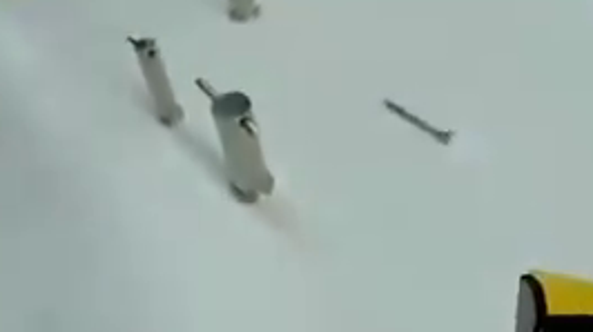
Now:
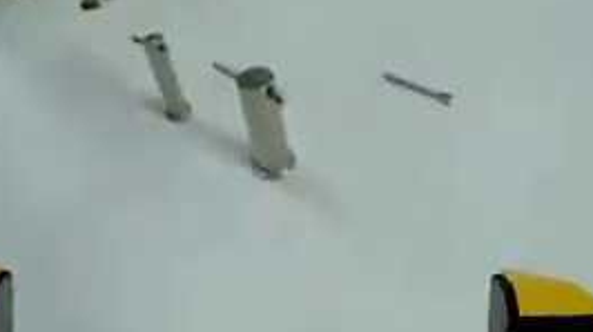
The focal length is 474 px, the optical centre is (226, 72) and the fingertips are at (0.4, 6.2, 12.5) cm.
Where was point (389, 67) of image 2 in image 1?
[393, 96]
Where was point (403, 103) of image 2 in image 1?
[401, 134]
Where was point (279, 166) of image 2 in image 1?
[256, 190]
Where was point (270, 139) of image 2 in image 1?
[247, 163]
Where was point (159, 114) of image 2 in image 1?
[151, 117]
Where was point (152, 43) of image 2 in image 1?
[144, 48]
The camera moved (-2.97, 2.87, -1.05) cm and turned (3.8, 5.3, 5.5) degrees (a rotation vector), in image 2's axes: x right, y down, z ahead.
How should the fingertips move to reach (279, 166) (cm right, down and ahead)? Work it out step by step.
In image 1: (256, 190)
Lens distortion: small
Corrected for the turn = (256, 190) rotated by (-3.8, -5.3, -5.5) degrees = (225, 222)
Shift in y = 222 - 166 = 56 px
Pixels from centre = 222 - 72 = 150 px
Depth = (focal length * move down - pixels from centre * move ahead) / shift = (474 * 2.87 - 150 * (-1.05)) / 56 = (1360.38 - (-157.5)) / 56 = 1517.88 / 56 = 27.1 cm
Right of the camera = (x - centre x) * depth / focal length = (279 - 226) * 27.1 / 474 = 3.0 cm
Down from the camera = (y - centre y) * depth / focal length = (166 - 72) * 27.1 / 474 = 5.4 cm
From the fingertips = (right, down, depth) - fingertips = (3.0, 5.4, 27.1) - (0.4, 6.2, 12.5) = (2.6, -0.8, 14.6) cm
Between the fingers? no
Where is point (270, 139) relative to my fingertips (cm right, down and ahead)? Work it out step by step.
In image 1: (247, 163)
Lens distortion: small
Corrected for the turn = (247, 163) rotated by (-3.8, -5.3, -5.5) degrees = (213, 196)
Shift in x = 213 - 270 = -57 px
Pixels from centre = 213 - 226 = -13 px
Depth = (focal length * move right - pixels from centre * move ahead) / shift = (474 * (-2.97) - (-13) * (-1.05)) / (-57) = (-1407.78 - 13.65) / (-57) = -1421.43 / (-57) = 24.9 cm
Right of the camera = (x - centre x) * depth / focal length = (270 - 226) * 24.9 / 474 = 2.3 cm
Down from the camera = (y - centre y) * depth / focal length = (139 - 72) * 24.9 / 474 = 3.5 cm
From the fingertips = (right, down, depth) - fingertips = (2.3, 3.5, 24.9) - (0.4, 6.2, 12.5) = (1.9, -2.7, 12.4) cm
Between the fingers? no
